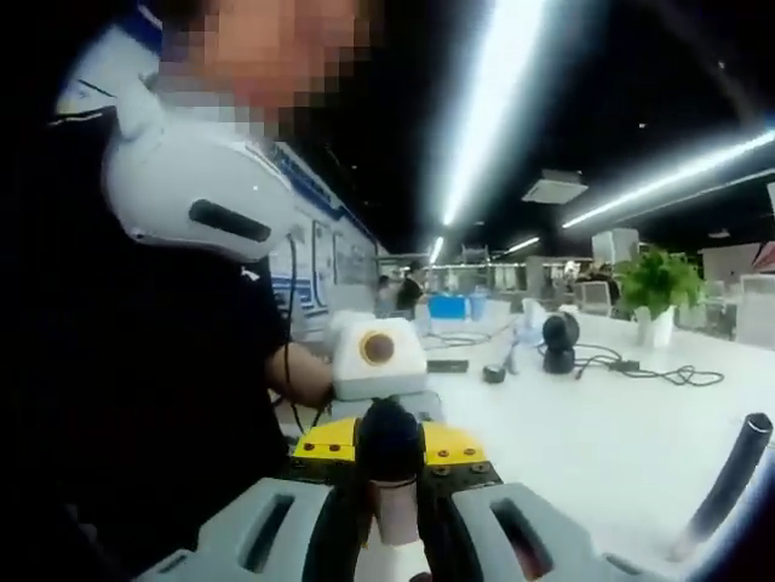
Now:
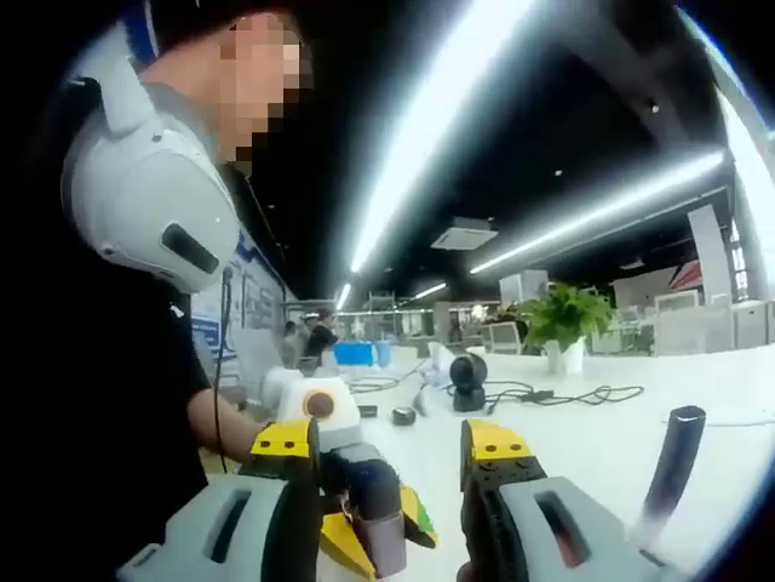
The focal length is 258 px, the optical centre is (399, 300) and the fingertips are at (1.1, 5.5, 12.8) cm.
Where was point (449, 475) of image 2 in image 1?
[530, 441]
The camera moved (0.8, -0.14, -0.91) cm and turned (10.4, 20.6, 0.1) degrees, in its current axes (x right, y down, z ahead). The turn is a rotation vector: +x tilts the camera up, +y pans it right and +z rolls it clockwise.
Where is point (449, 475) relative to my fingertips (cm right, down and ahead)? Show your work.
In image 1: (530, 441)
Lens distortion: too large to triangulate
Depth ≈ 28.0 cm
Right of the camera ≈ 6.7 cm
Down from the camera ≈ 23.4 cm
Offset = (right, down, depth) - fingertips = (6.7, 23.4, 28.0) - (1.1, 5.5, 12.8) = (5.6, 17.9, 15.2) cm
If I closed now, would that point be between the fingertips? no
